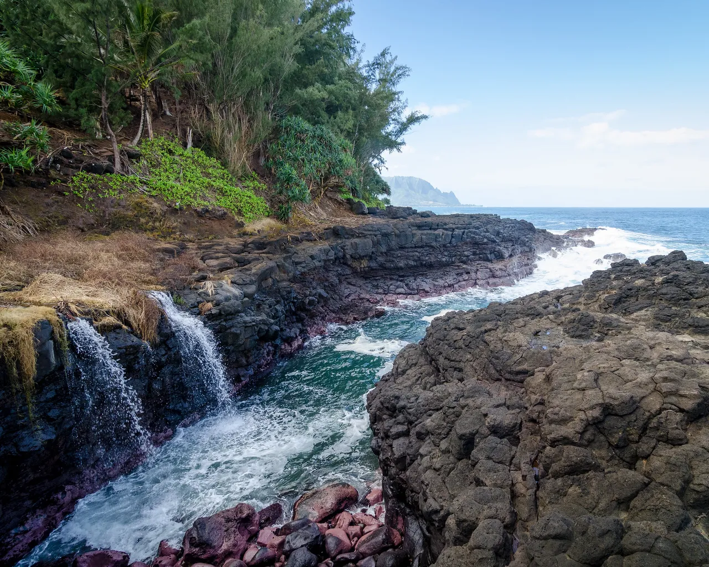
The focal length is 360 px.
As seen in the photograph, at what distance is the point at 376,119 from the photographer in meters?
27.4

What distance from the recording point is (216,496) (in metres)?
6.50

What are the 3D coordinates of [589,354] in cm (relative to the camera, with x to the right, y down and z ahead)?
(354, 107, 546)

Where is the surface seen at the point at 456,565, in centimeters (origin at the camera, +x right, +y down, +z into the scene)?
(99, 276, 354)

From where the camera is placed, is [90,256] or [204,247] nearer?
[90,256]

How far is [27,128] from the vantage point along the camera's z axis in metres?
10.2

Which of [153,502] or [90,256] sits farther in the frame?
[90,256]

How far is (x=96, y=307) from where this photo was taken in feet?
23.3

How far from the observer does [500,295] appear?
1939 centimetres

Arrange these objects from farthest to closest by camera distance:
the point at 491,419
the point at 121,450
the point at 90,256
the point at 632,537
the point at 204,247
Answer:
the point at 204,247
the point at 90,256
the point at 121,450
the point at 491,419
the point at 632,537

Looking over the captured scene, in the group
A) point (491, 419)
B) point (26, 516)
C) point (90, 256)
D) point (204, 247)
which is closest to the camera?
point (491, 419)

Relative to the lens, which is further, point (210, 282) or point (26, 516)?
point (210, 282)

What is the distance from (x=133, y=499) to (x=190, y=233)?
30.3 feet

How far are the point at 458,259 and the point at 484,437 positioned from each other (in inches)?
716

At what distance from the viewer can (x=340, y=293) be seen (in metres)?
16.7

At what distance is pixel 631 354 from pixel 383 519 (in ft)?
14.8

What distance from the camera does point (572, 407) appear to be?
14.6 feet

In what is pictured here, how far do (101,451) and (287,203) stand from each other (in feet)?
43.0

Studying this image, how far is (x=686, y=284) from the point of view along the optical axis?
7.39 meters

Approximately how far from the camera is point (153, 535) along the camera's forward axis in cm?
582

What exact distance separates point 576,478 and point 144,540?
631 centimetres

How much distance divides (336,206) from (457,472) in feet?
67.3

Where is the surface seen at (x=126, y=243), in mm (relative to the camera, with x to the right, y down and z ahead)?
(-6521, -1146, 10328)
